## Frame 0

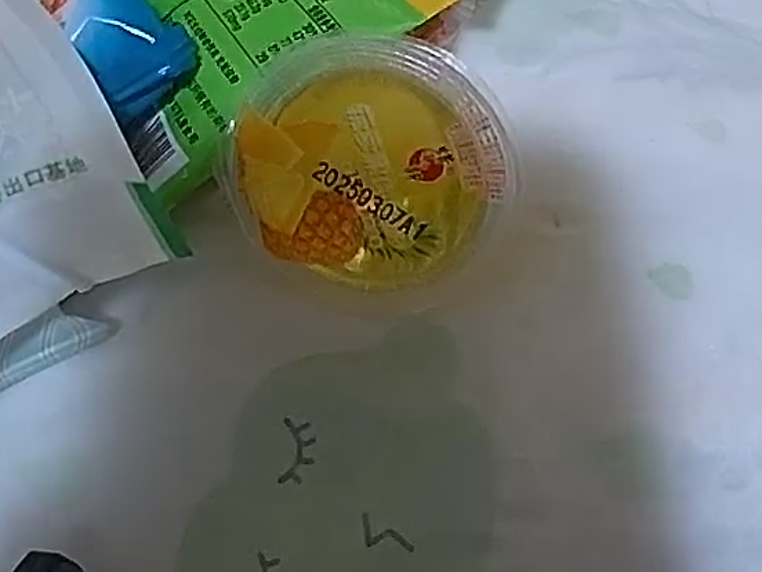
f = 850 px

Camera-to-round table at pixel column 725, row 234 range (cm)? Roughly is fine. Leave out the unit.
15
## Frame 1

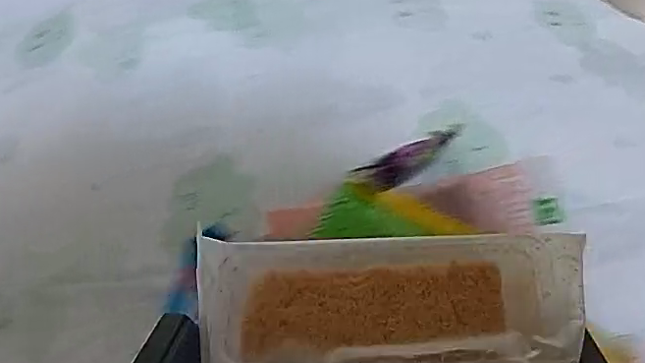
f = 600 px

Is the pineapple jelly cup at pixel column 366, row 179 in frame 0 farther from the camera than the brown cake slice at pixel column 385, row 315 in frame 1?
yes
